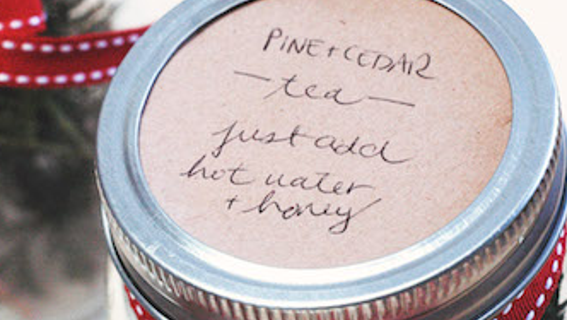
How far away does the kraft paper label seen at (325, 125) sit from the point where this was shot? In centimetres, please. Just the number. Answer: 33.5
Say the depth of the silver metal lid seen at (350, 293). In centimetres, please. Just the number. Answer: 31.3
